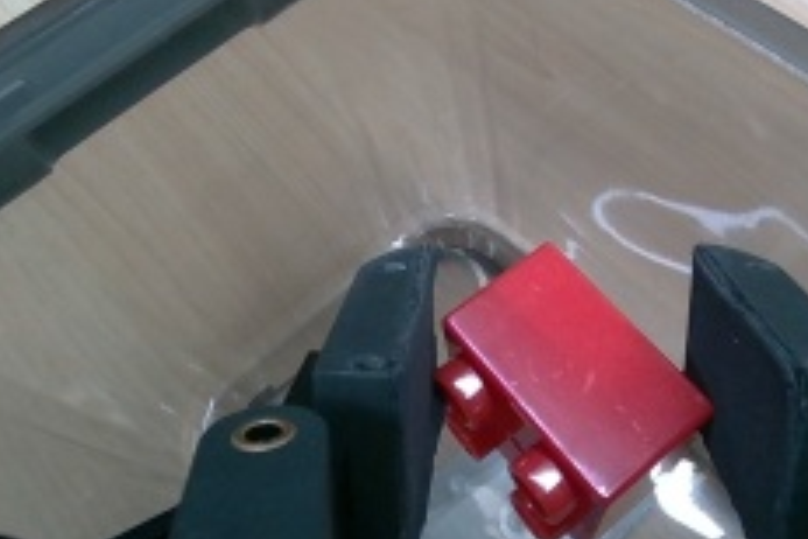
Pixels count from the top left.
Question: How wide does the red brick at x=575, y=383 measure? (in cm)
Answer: approximately 3.1cm

